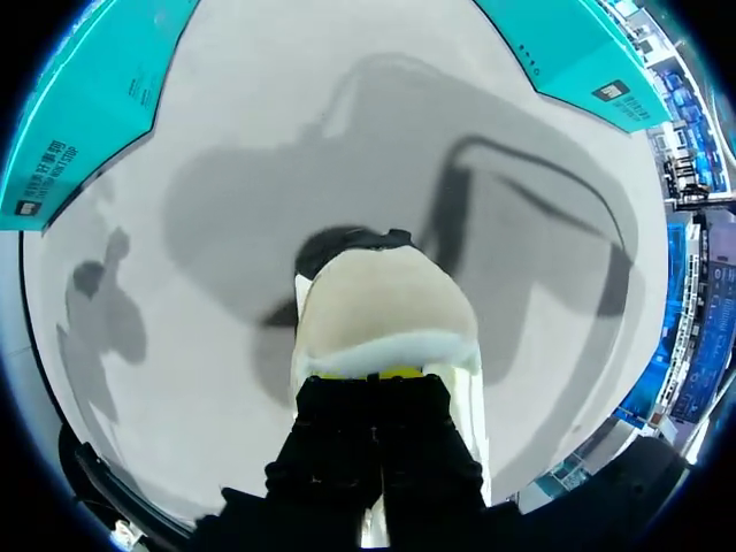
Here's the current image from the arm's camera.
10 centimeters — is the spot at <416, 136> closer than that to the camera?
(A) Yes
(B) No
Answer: B
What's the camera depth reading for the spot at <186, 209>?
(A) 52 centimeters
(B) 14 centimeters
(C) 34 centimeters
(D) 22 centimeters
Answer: B
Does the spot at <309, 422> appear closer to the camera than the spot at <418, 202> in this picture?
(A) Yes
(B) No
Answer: A
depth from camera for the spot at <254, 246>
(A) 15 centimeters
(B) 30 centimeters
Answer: A
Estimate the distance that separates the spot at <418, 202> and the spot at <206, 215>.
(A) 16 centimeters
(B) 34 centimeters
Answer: A
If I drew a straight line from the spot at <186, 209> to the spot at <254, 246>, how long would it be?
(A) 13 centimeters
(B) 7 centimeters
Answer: B
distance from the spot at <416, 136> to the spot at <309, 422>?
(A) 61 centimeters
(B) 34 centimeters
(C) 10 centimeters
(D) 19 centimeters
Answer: D
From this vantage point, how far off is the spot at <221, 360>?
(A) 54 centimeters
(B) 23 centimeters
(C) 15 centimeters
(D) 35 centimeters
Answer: C
